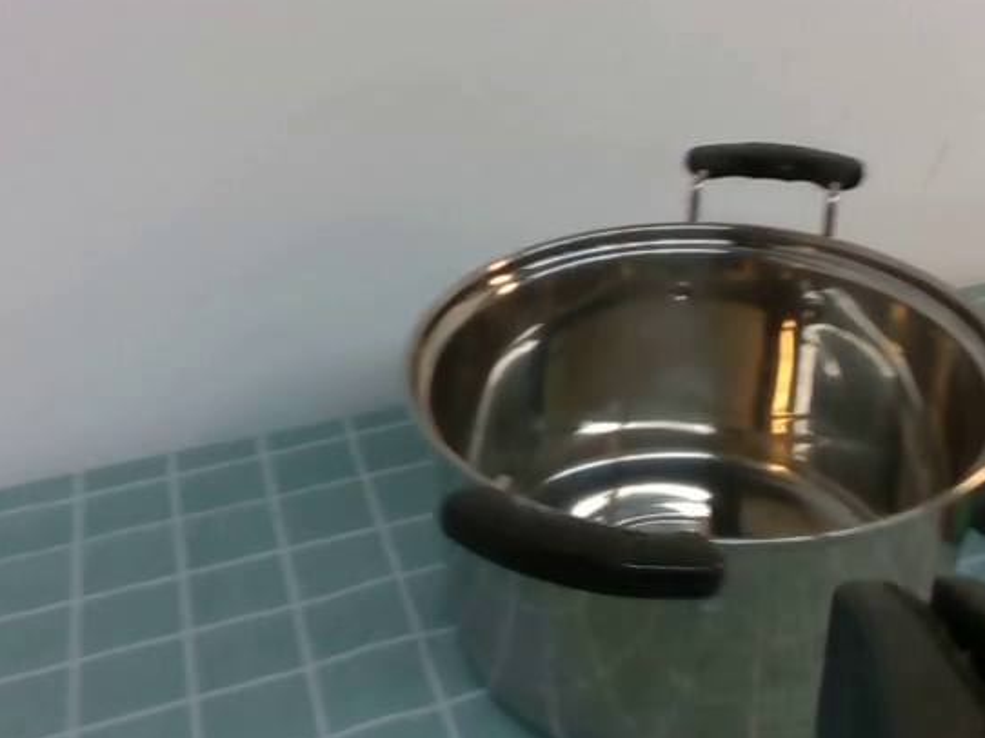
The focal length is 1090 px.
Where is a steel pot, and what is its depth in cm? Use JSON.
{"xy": [709, 384], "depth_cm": 56.6}
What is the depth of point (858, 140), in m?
0.662
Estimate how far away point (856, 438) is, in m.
0.525
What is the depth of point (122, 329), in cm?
60.7
